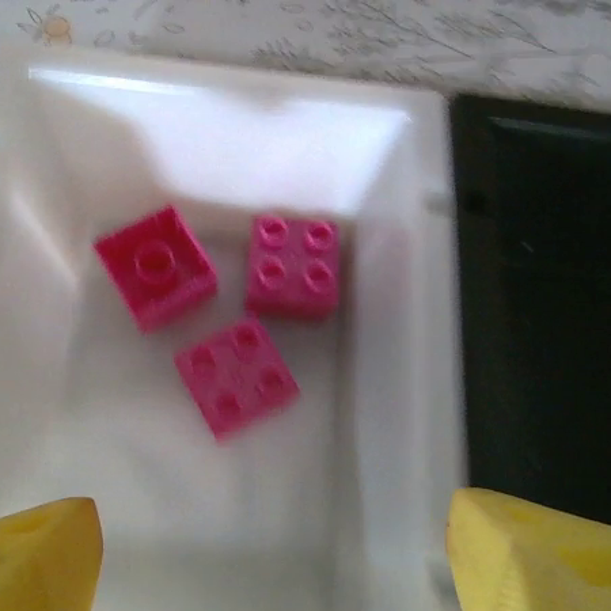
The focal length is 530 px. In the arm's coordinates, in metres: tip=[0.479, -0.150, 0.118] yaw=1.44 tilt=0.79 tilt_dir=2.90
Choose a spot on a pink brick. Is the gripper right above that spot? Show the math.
Pink brick: pixel (236, 376)
Where the gripper would land: (242, 515)
Gap right in the picture ~ -0.004 m
Gap up in the picture ~ 0.043 m
Picture right, in the arm's axes = (cos(yaw), sin(yaw)) = (cos(1.44), sin(1.44)) = (0.130, 0.991)
Picture up, in the arm's axes = (-sin(yaw), cos(yaw)) = (-0.991, 0.130)
Move = gap right * picture right + gap up * picture up = -0.004 * (0.130, 0.991) + 0.043 * (-0.991, 0.130) = (-0.043, 0.002) m
New position = tip + move = (0.479, -0.150) + (-0.043, 0.002) = (0.436, -0.148) m
Length of the move = sqrt((-0.043)**2 + 0.002**2) = 0.043 m
Lined up (within 0.02 m)? 0.043 >= 0.02, so no
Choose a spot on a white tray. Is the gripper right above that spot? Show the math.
White tray: pixel (291, 537)
Where the gripper would land: (242, 515)
Gap right in the picture ~ 0.016 m
Gap up in the picture ~ -0.007 m
Picture right, in the arm's axes = (cos(yaw), sin(yaw)) = (cos(1.44), sin(1.44)) = (0.130, 0.991)
Picture up, in the arm's axes = (-sin(yaw), cos(yaw)) = (-0.991, 0.130)
Move = gap right * picture right + gap up * picture up = 0.016 * (0.130, 0.991) + (-0.007) * (-0.991, 0.130) = (0.009, 0.015) m
New position = tip + move = (0.479, -0.150) + (0.009, 0.015) = (0.488, -0.135) m
Length of the move = sqrt(0.009**2 + 0.015**2) = 0.017 m
Lined up (within 0.02 m)? 0.017 < 0.02, so yes
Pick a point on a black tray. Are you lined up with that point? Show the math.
Black tray: pixel (572, 349)
Where the gripper would land: (242, 515)
Gap right in the picture ~ 0.128 m
Gap up in the picture ~ 0.060 m
Picture right, in the arm's axes = (cos(yaw), sin(yaw)) = (cos(1.44), sin(1.44)) = (0.130, 0.991)
Picture up, in the arm's axes = (-sin(yaw), cos(yaw)) = (-0.991, 0.130)
Move = gap right * picture right + gap up * picture up = 0.128 * (0.130, 0.991) + 0.060 * (-0.991, 0.130) = (-0.043, 0.135) m
New position = tip + move = (0.479, -0.150) + (-0.043, 0.135) = (0.436, -0.015) m
Length of the move = sqrt((-0.043)**2 + 0.135**2) = 0.142 m
Lined up (within 0.02 m)? 0.142 >= 0.02, so no
